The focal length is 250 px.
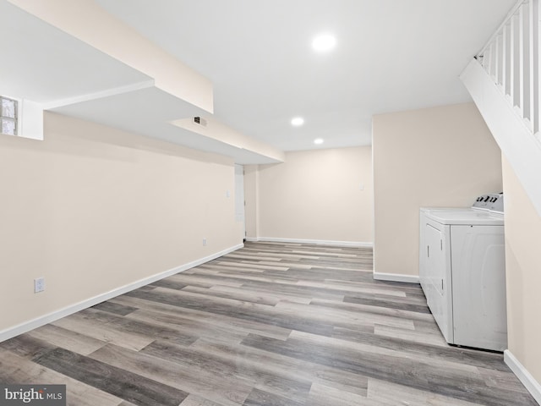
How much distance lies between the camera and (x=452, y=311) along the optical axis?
76.1 inches

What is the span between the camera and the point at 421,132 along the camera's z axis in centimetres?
333

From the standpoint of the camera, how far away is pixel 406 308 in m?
2.59

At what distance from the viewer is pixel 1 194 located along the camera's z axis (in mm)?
2092

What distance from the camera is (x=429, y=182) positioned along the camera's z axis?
3.29 metres

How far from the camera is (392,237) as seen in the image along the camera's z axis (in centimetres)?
349

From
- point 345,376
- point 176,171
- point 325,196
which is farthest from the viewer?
point 325,196

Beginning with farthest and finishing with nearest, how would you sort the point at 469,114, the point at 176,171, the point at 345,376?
the point at 176,171
the point at 469,114
the point at 345,376

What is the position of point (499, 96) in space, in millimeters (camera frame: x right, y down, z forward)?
(1726, -801, 1866)

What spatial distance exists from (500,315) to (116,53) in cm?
328

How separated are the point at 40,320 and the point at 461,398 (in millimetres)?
3362

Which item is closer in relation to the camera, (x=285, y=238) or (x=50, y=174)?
(x=50, y=174)

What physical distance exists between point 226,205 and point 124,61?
12.3ft

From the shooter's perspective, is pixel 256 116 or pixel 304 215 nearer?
pixel 256 116

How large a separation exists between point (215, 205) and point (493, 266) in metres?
4.13

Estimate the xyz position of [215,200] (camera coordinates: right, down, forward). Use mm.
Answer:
(-1095, -59, 4891)

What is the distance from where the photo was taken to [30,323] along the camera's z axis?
7.33ft

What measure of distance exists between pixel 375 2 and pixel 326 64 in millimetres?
711

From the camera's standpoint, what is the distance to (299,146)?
19.0ft

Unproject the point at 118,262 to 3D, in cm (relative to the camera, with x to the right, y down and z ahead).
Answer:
(-189, 74, 308)

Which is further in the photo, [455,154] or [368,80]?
[455,154]

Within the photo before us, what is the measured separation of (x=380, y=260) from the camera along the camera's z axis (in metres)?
3.54

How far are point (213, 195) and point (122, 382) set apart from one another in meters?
3.51
